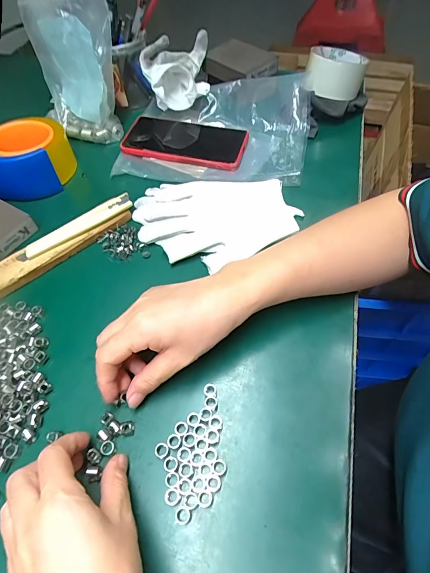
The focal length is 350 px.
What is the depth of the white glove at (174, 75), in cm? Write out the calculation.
Edge pixels: (165, 35), (165, 110)
Real span: about 11.3 cm
Apparent span = 110 - 35 = 75 px
Depth = focal length * real span / apparent span = 350 * 11.3 / 75 = 52.7 cm
